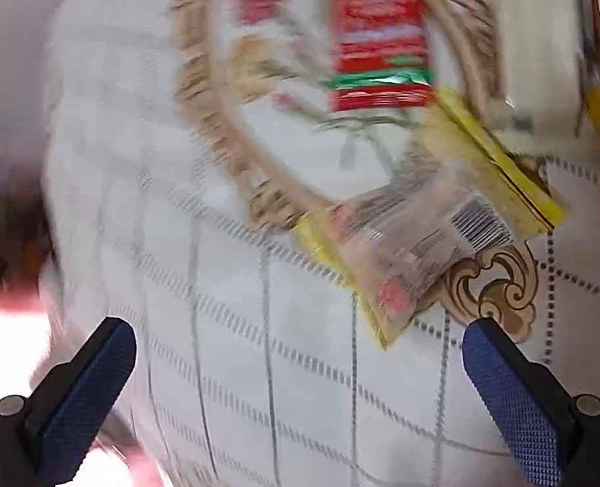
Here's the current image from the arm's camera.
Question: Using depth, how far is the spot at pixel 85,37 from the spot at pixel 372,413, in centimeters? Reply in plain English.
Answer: The real-world distance between the spot at pixel 85,37 and the spot at pixel 372,413 is approximately 50.8cm.

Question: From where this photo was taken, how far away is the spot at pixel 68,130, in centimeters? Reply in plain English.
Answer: The distance between the lens and the spot at pixel 68,130 is 40.7cm.

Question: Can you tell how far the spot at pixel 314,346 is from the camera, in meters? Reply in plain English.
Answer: The spot at pixel 314,346 is at a depth of 0.258m.

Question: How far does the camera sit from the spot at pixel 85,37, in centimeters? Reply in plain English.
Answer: Measured from the camera, the spot at pixel 85,37 is 39.9cm away.

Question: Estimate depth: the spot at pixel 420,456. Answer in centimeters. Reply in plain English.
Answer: Looking through the camera, the spot at pixel 420,456 is about 22.6cm away.

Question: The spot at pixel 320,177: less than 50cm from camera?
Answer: yes

